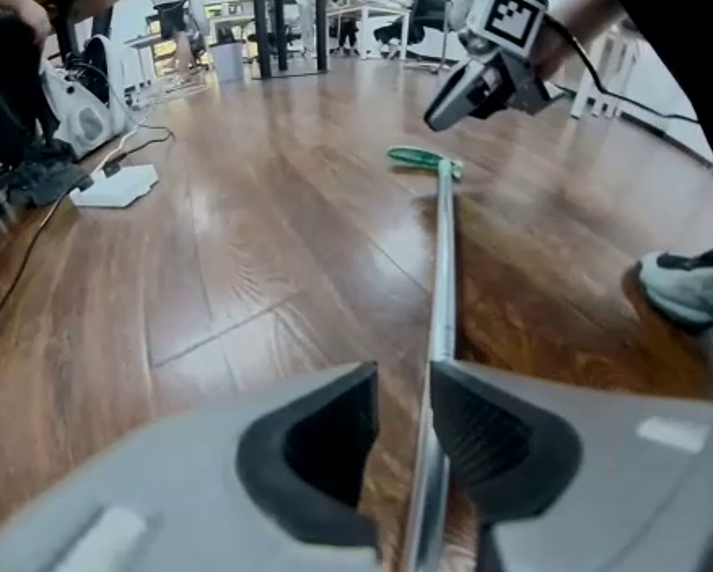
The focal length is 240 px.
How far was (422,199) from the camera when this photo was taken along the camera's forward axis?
34.3 cm

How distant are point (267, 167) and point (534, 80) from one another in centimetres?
46.6

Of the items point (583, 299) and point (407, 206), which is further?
point (407, 206)

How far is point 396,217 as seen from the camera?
0.320 meters

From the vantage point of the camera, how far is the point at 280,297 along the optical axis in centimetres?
25.1

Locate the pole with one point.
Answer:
(445, 253)

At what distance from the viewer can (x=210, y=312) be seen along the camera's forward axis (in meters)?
0.242

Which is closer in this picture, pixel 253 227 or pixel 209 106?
pixel 253 227

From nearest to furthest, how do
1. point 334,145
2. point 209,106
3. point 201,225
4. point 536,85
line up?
point 536,85 < point 201,225 < point 334,145 < point 209,106

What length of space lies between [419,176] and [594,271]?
0.311 metres

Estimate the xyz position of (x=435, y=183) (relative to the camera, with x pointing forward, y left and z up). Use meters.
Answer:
(0.370, -0.130, 0.170)

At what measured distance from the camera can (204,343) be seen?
222 mm

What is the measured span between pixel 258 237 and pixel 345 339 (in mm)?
183

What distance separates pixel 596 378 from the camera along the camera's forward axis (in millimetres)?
162

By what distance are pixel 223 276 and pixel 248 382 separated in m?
0.129

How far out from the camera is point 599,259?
24.3cm

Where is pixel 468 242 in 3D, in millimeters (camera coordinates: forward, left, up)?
(280, -138, 52)

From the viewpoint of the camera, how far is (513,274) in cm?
24.4
